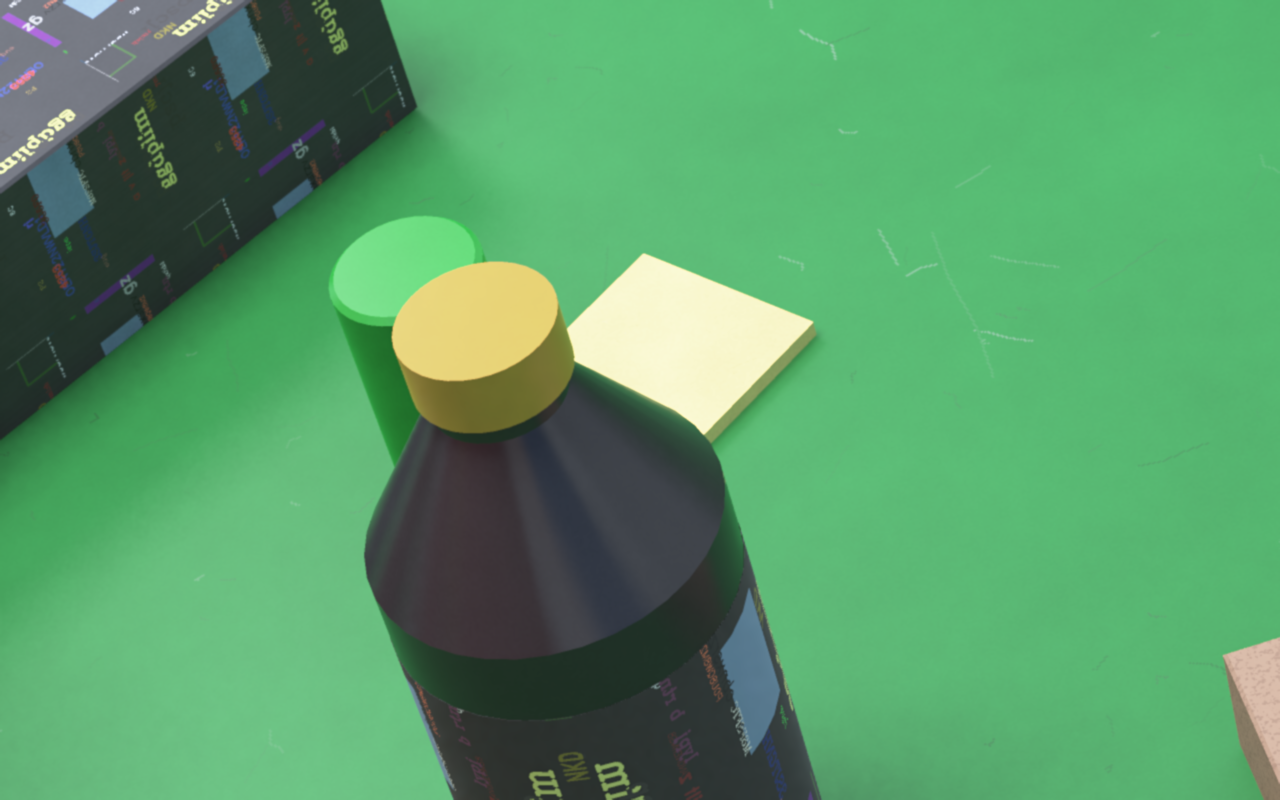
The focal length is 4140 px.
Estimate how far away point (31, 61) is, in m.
0.993
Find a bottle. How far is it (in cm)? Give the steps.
Pixel: (569, 571)
Opposite edges: (380, 611), (732, 506)
Apparent span = sqrt((732 - 380)^2 + (611 - 506)^2) = 367 px
Physical span: about 6.7 cm
Distance = focal length * physical span / apparent span = 4140 * 6.7 / 367 = 75.6 cm
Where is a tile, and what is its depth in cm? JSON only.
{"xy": [687, 342], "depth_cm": 95.6}
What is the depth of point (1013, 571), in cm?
88.7
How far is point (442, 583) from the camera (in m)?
0.740
